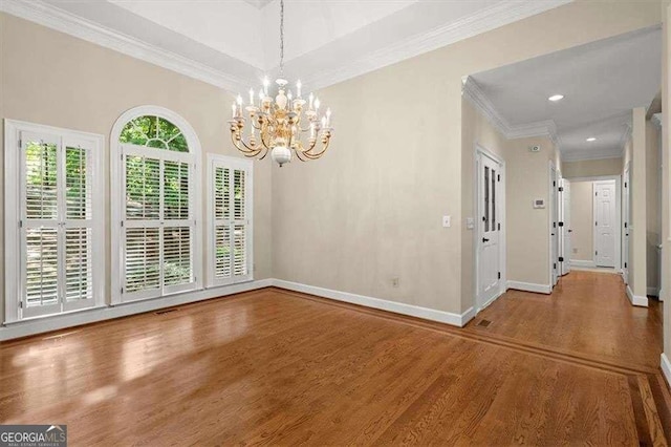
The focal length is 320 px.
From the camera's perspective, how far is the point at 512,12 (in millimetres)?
3385

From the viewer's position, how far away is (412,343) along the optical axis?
10.9ft

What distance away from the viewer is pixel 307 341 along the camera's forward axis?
3391 mm

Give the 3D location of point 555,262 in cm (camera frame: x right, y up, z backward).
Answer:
(423, -76, -626)

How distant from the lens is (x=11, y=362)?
285 cm

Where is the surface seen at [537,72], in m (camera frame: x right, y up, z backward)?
(2.30, 1.72, -3.71)

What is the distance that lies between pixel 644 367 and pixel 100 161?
5971 mm

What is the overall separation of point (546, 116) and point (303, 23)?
411cm

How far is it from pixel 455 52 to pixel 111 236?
474 cm

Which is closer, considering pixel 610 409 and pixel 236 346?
pixel 610 409

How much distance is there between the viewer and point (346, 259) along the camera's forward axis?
16.3 ft

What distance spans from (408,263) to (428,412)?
2271 millimetres

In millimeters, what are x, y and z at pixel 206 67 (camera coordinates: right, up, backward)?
(-1964, 2362, -4926)

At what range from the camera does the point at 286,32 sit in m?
4.69

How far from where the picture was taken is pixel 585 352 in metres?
3.12

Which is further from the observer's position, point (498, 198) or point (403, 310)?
point (498, 198)

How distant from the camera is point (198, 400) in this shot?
7.45 feet

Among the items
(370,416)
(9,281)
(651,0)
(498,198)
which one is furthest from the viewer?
(498,198)

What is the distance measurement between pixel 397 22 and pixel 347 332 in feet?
11.8

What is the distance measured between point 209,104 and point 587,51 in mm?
4859

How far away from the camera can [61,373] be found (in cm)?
266

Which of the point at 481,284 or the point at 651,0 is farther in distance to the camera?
the point at 481,284

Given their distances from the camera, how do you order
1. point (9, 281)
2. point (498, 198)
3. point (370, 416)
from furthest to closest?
point (498, 198) → point (9, 281) → point (370, 416)
